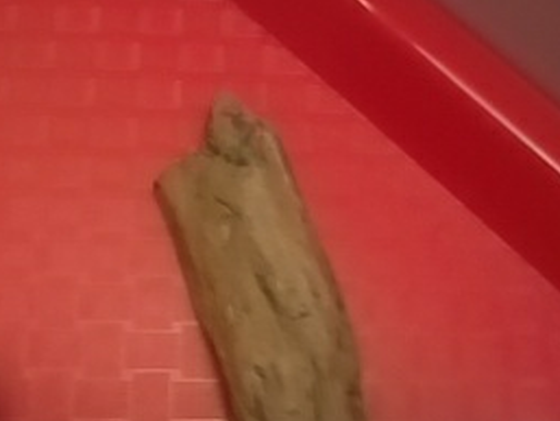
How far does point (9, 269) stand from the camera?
12.2 centimetres

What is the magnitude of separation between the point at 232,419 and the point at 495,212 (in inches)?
2.42

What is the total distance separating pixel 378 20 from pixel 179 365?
0.237ft

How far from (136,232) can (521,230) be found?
0.070 meters

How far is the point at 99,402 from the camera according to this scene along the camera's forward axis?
11.7 centimetres

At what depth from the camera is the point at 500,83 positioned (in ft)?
0.445

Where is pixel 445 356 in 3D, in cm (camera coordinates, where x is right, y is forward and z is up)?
(2.9, 13.0, -2.6)

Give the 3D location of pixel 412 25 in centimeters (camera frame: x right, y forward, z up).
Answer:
(2.4, 13.7, 3.4)

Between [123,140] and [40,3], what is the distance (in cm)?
3.4

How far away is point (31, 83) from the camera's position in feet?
0.438

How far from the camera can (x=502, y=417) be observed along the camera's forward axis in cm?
12.8

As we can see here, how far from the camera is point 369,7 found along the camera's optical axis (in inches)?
5.41

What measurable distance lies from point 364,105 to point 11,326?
0.077 m

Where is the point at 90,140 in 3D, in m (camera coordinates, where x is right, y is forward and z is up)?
(-0.035, 0.132, 0.013)

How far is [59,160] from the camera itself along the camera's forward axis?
13.0cm

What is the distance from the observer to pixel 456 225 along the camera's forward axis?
0.138 m

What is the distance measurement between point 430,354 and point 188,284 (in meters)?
0.044

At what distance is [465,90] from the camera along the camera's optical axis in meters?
0.135
